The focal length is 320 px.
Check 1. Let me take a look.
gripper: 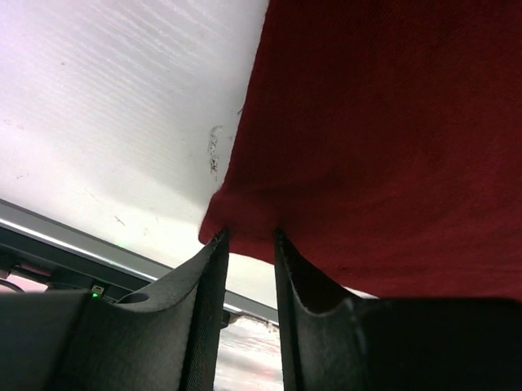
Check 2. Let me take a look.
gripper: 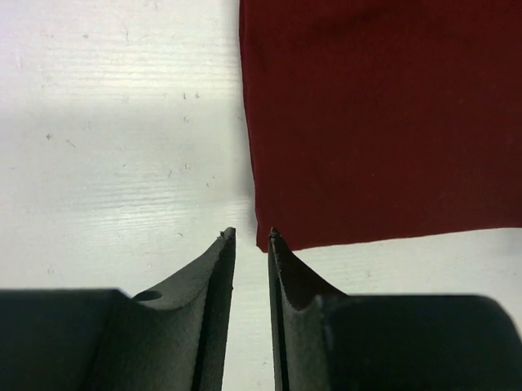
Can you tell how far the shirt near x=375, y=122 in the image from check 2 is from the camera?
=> Approx. 20.4 cm
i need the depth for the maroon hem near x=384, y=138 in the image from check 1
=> Approx. 8.8 cm
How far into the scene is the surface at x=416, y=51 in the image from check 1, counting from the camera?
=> Approx. 6.7 cm
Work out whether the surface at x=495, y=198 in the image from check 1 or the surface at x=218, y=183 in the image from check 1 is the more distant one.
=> The surface at x=218, y=183 in the image from check 1
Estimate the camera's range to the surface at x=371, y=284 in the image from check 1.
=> Approx. 16.5 cm
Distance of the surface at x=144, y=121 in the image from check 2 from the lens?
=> Approx. 19.9 cm
